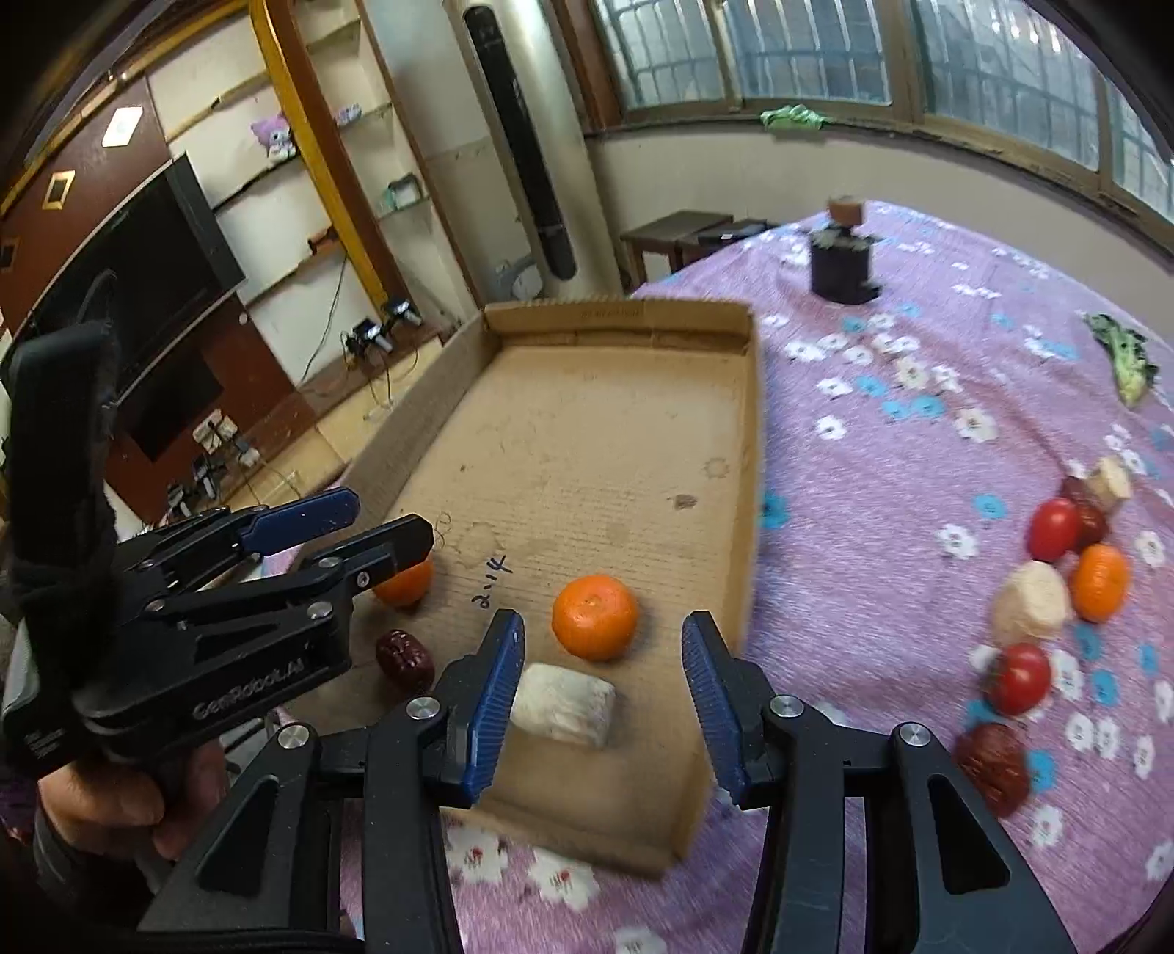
Input: The arm nudges the orange at (593,621) directly toward the dark red date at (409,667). In which image direction does the orange at (593,621) move, right or left?
Output: left
Input: If the dark red date were pushed sideways toward the image's nearest edge, would it go left or right?
Output: left
